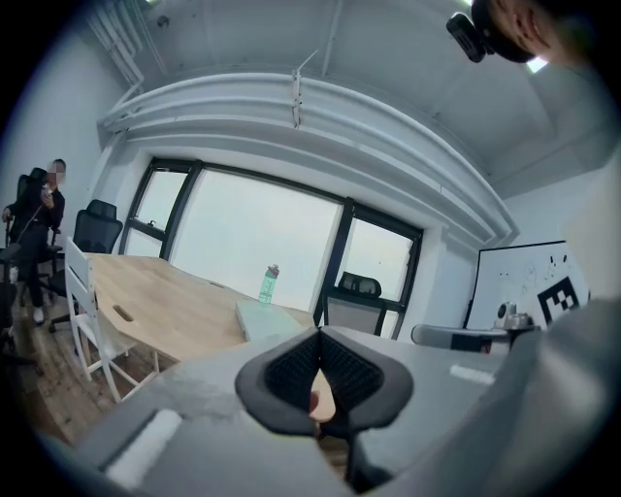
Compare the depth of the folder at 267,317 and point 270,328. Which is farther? The folder at 267,317
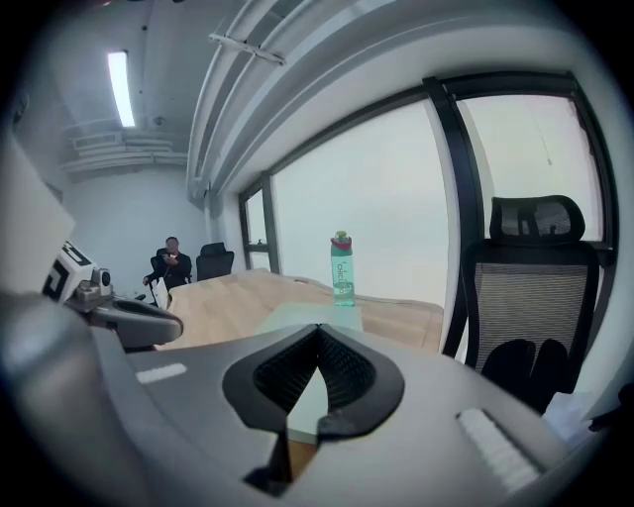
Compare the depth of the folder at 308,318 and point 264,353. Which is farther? The folder at 308,318
